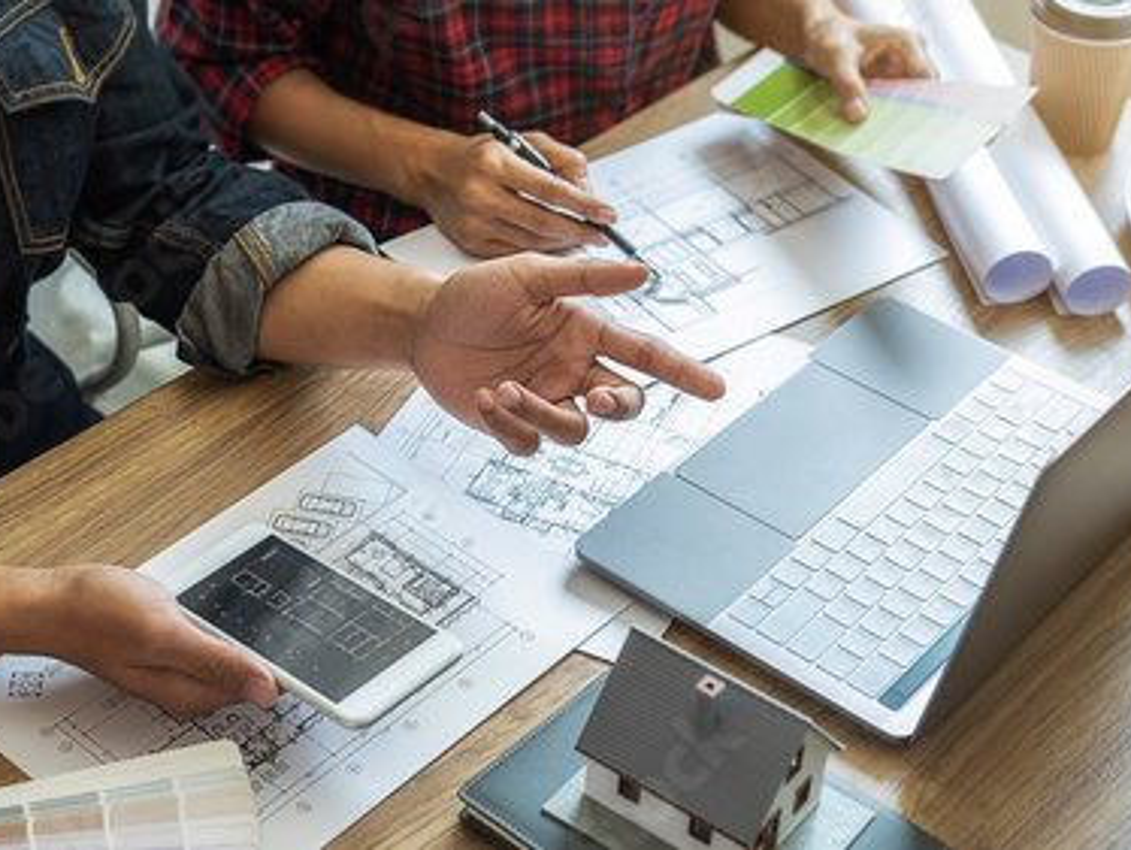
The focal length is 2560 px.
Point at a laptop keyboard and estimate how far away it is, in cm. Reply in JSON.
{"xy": [914, 539], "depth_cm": 132.6}
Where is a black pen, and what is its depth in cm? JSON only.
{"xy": [545, 164], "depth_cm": 155.1}
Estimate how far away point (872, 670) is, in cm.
125.8
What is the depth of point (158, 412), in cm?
142.0
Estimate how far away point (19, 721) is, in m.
1.250
